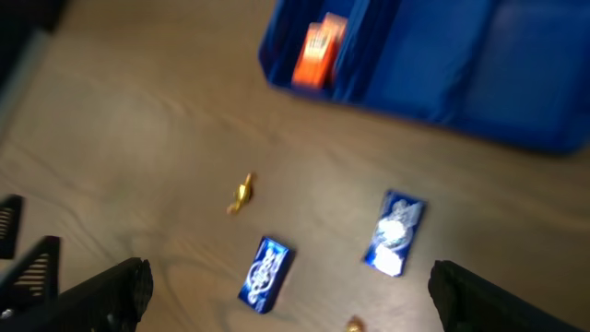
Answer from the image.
Question: When laying out callouts, which side of the blue candy near (393, 233), left or right, is nearer the gripper?
Answer: Left

Question: To get the blue candy near (393, 233) more centred, should the arm rotate the camera a bit left?
Answer: No

Question: Hooking the tray near (461, 64) and towing it rightward across the picture would take it which way, away from the centre or toward the centre?
Answer: Away from the centre

